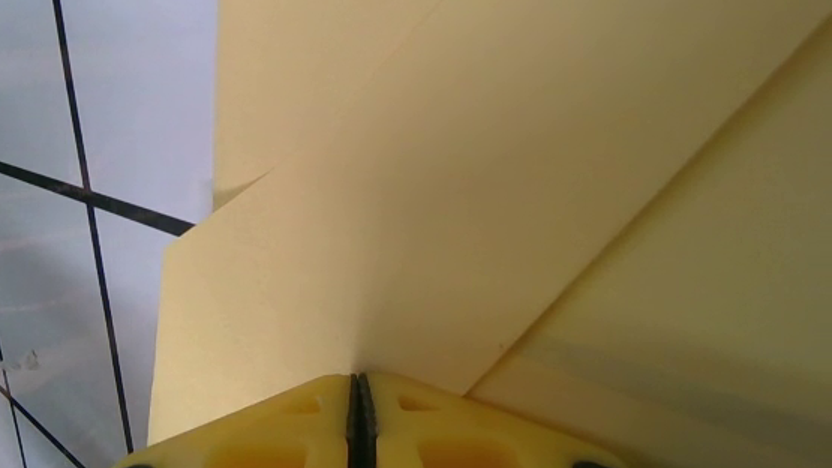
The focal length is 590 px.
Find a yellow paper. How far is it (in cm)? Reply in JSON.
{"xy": [630, 12], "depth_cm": 5.6}
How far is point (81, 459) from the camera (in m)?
0.194
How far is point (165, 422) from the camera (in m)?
0.142
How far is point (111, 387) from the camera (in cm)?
16.2
